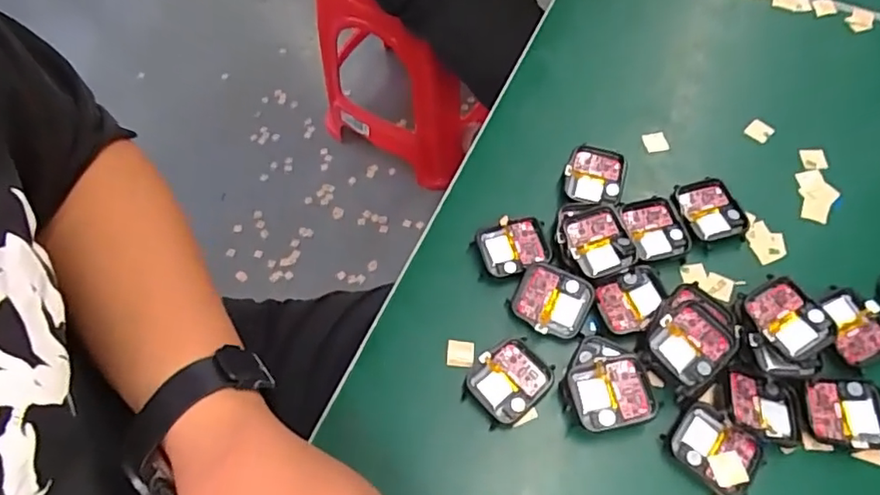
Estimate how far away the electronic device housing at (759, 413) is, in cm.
31.3
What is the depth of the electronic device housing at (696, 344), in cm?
31.9
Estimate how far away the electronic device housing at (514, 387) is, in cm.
33.3
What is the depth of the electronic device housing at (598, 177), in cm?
39.1
